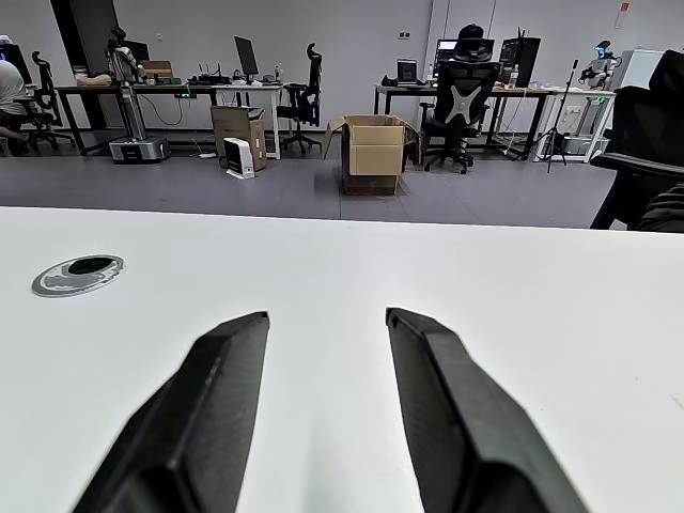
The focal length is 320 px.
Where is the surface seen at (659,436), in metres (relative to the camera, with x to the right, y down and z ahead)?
(0.171, 0.084, 0.169)

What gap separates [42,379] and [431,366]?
0.771ft

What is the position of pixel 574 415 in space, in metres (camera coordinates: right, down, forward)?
(0.130, 0.075, 0.180)

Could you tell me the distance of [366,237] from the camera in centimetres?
35.2

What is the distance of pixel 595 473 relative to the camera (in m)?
0.153

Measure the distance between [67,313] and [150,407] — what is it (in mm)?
247

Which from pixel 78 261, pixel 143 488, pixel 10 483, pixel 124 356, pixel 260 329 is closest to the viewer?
pixel 143 488

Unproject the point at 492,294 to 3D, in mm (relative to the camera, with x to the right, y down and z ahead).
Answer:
(127, 13, 270)

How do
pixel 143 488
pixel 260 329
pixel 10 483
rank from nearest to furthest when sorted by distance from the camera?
1. pixel 143 488
2. pixel 260 329
3. pixel 10 483

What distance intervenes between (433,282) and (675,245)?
319 millimetres

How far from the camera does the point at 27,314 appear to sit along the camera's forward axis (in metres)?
0.239

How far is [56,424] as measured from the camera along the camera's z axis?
0.166 m

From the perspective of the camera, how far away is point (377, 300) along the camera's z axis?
26.0 cm

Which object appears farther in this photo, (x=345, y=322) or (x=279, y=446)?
(x=345, y=322)

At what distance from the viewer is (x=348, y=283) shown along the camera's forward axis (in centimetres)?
27.8

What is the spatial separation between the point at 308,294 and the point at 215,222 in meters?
0.183

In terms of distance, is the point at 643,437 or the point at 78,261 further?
the point at 78,261

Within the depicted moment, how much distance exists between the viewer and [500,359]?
0.211 meters

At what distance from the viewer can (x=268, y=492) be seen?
141 mm

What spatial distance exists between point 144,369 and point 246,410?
0.158 m

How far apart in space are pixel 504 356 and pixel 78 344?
11.11 inches

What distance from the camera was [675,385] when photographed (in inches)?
7.83
